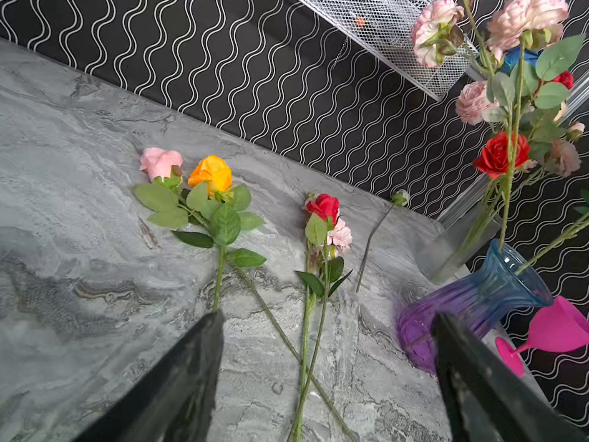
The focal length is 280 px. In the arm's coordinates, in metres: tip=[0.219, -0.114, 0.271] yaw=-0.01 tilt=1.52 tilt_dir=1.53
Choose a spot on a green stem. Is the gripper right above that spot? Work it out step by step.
Green stem: pixel (240, 274)
Spot straight below the gripper: below the picture
Offset right in the picture ~ 0.016 m
Offset up in the picture ~ 0.230 m
Picture right, in the arm's axes = (cos(yaw), sin(yaw)) = (cos(-0.01), sin(-0.01)) = (1.000, -0.010)
Picture up, in the arm's axes = (-sin(yaw), cos(yaw)) = (0.010, 1.000)
Move = offset right * picture right + offset up * picture up = 0.016 * (1.000, -0.010) + 0.230 * (0.010, 1.000) = (0.018, 0.230) m
New position = tip + move = (0.219, -0.114) + (0.018, 0.230) = (0.237, 0.116) m
Distance to move = sqrt(0.018**2 + 0.230**2) = 0.231 m
Lined up (within 0.02 m)? 0.231 >= 0.02, so no
